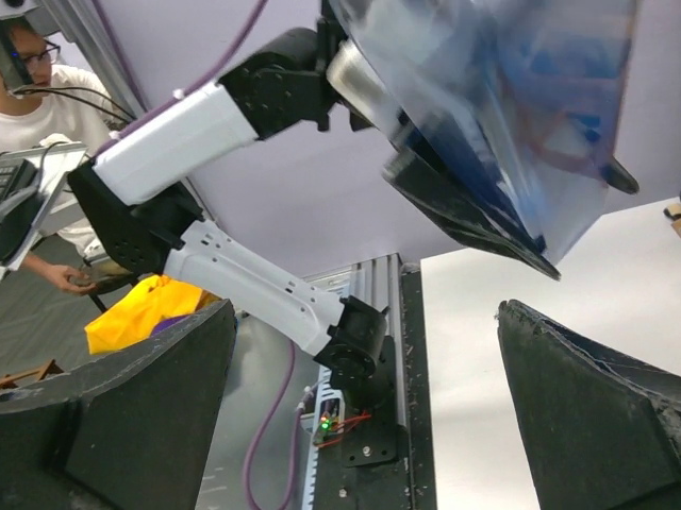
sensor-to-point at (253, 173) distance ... 31.1 inches
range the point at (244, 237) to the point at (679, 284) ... 27.2 inches
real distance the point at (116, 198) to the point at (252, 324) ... 17.2 inches
